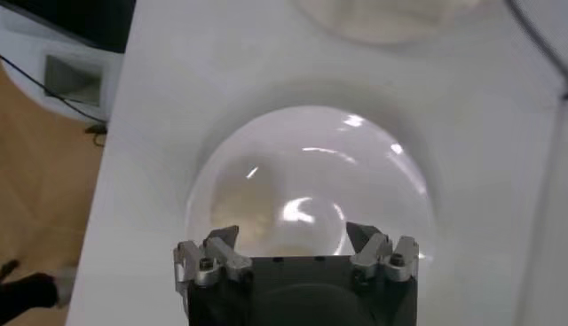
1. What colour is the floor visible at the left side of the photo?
Brownish orange
2. Is the spot at pixel (472, 222) more than 200 millimetres from where the picture was taken?
yes
3. What distance separates the spot at pixel (472, 299) from the camera? I need it in mm. Leave out the unit.
405
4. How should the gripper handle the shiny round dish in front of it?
Grip it gently by the rim and keep it level, since its glossy surface may be slippery.
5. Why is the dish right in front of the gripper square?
It isn't square; the dish in front of the gripper is round.
6. How far into the scene is the plate seen at (311, 178), counting from the camera? I need it in mm. Leave out the unit.
386
